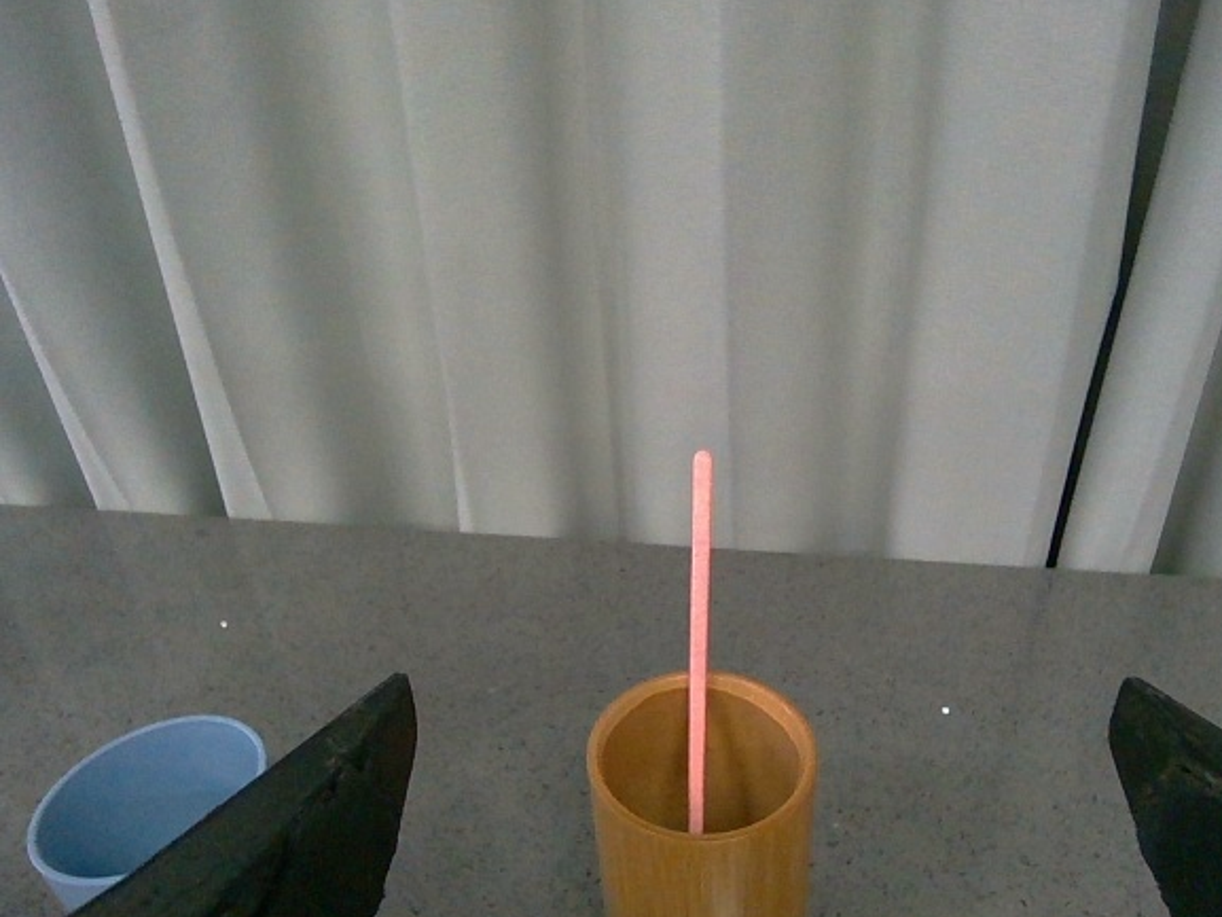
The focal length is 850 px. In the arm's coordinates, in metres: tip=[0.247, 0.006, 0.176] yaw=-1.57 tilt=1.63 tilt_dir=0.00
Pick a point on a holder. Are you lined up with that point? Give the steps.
Holder: at (699, 865)
Spot straight below the gripper: below the picture
Error right in the picture ≈ -0.005 m
Error up in the picture ≈ 0.106 m
Picture right, in the arm's axes = (cos(yaw), sin(yaw)) = (cos(-1.57), sin(-1.57)) = (0.001, -1.000)
Picture up, in the arm's axes = (-sin(yaw), cos(yaw)) = (1.000, 0.001)
Move = error right * picture right + error up * picture up = -0.005 * (0.001, -1.000) + 0.106 * (1.000, 0.001) = (0.106, 0.005) m
Goal = tip + move = (0.247, 0.006) + (0.106, 0.005) = (0.353, 0.011) m
Length of the move = sqrt(0.106^2 + 0.005^2) = 0.106 m
Lined up (within 0.02 m)? 0.106 >= 0.02, so no
